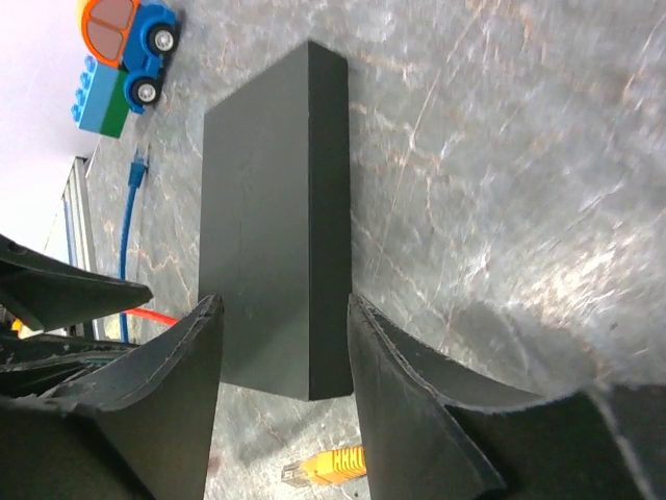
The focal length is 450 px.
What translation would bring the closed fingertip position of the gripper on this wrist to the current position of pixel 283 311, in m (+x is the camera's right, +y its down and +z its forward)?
(-0.006, 0.009, 0.048)

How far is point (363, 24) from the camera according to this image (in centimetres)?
21.4

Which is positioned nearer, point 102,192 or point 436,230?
point 436,230

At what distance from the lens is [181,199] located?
0.343 meters

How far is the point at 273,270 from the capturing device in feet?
0.673

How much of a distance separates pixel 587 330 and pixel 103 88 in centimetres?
40.4

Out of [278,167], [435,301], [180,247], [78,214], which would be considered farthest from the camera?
[78,214]

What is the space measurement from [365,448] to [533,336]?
2.65 inches

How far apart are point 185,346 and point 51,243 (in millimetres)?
729

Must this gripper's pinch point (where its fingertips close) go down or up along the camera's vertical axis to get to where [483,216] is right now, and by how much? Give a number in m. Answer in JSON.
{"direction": "up", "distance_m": 0.029}

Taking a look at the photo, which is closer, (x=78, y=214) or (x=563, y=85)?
(x=563, y=85)

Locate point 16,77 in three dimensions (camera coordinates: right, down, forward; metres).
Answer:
(-0.384, -0.209, 0.507)

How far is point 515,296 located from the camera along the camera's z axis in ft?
0.495

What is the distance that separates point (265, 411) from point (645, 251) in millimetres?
185

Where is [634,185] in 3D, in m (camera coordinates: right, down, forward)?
(0.082, -0.018, 0.131)

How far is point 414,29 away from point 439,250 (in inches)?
3.71

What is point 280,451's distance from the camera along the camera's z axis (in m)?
0.227

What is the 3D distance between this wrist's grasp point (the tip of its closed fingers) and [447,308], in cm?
6.0

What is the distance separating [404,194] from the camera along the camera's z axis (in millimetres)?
187

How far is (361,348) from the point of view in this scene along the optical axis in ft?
0.379

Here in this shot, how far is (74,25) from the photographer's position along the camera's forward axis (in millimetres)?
492

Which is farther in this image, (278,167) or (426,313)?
(278,167)

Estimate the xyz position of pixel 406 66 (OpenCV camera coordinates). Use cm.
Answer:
(3.0, -7.7, 19.3)

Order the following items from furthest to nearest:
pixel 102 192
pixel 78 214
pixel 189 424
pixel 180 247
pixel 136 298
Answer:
1. pixel 78 214
2. pixel 102 192
3. pixel 180 247
4. pixel 136 298
5. pixel 189 424

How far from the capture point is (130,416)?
58 mm

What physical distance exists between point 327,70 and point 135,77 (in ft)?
0.822

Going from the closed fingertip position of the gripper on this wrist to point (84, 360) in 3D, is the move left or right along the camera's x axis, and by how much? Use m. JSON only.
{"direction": "left", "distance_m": 0.106}
